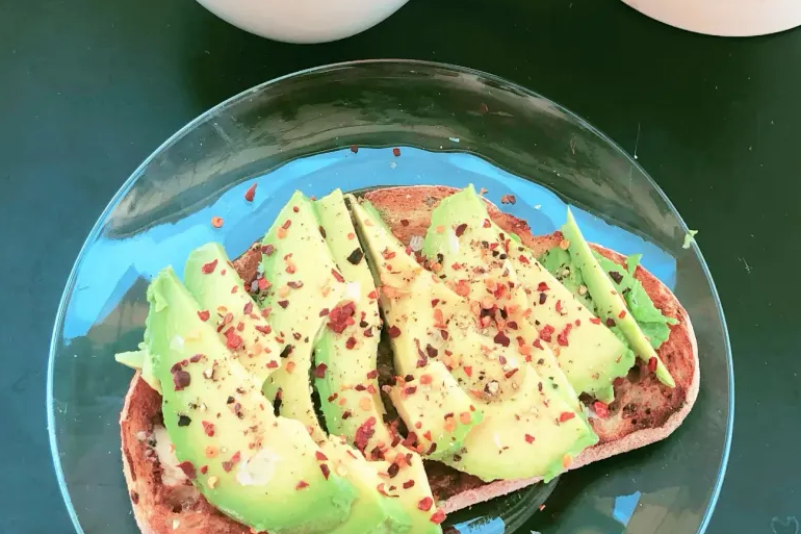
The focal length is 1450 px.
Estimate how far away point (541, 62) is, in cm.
43.7
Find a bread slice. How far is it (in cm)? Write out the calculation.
Location: (448, 486)
Edges: (136, 511), (690, 328)
Span in pixels = √((690 - 136)² + (511 - 328)²) = 583 px
Real span ≈ 15.0 cm
Distance from the camera = focal length × real span / span in pixels = 1450 × 15.0 / 583 = 37.3 cm
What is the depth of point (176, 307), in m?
0.372
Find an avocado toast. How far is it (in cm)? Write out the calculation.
Location: (407, 412)
Edges: (124, 446), (677, 304)
Span in pixels = √((677 - 124)² + (446 - 304)²) = 571 px
Real span ≈ 14.8 cm
Distance from the camera = focal length × real span / span in pixels = 1450 × 14.8 / 571 = 37.6 cm
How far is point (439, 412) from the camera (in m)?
0.367
